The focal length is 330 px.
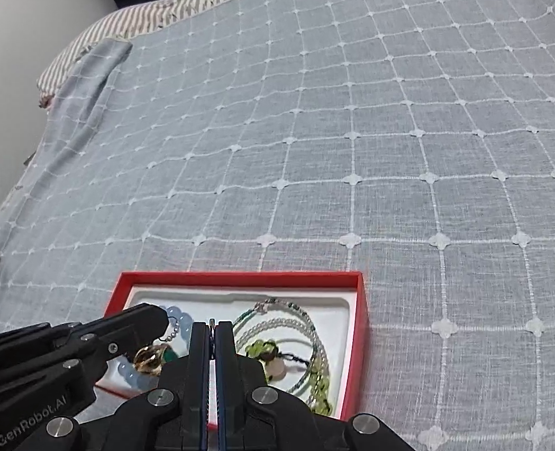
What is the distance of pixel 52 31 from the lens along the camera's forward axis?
4.747ft

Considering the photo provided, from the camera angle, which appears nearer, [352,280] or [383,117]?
[352,280]

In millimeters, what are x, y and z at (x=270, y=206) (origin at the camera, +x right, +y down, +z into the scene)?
(-7, -18, 310)

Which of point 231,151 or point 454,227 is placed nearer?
point 454,227

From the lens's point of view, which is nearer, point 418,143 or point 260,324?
point 260,324

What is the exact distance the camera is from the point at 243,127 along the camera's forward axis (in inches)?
16.99

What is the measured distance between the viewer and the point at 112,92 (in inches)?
28.53

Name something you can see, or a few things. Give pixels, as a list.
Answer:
- gold ring [150,357]

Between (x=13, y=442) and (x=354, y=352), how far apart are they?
0.154 m

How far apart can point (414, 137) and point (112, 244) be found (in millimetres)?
368

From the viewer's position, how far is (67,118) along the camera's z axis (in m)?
0.715

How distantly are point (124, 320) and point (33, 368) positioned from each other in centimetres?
5.6

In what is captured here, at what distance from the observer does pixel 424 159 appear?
0.952ft

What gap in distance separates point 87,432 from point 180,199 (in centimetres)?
32.8

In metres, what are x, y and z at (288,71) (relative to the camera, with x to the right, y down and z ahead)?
(0.027, -0.262, 0.514)

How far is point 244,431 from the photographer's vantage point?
0.222 ft

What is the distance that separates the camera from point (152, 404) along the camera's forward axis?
69mm

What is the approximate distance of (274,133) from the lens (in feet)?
1.291
